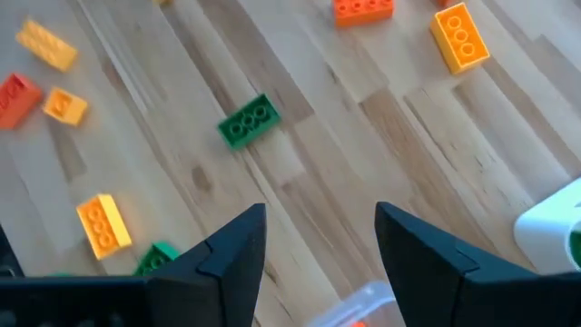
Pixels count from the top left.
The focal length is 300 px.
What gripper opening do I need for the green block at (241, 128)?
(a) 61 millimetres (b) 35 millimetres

b

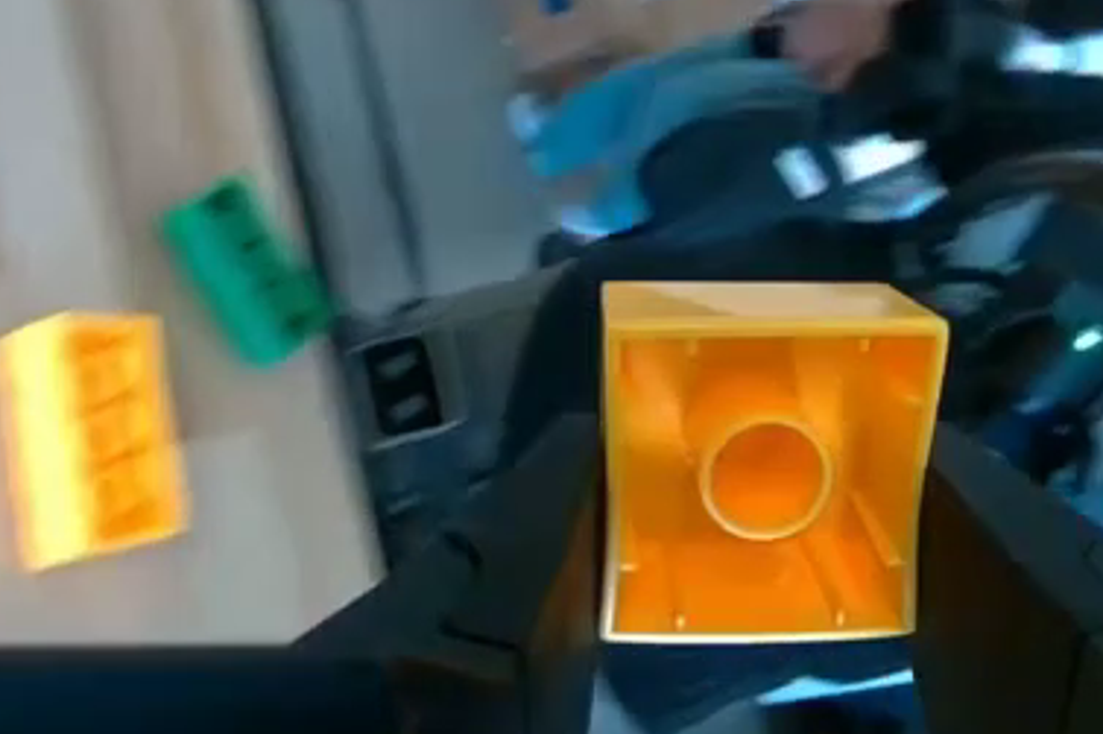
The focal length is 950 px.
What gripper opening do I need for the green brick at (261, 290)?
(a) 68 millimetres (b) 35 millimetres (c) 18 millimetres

b

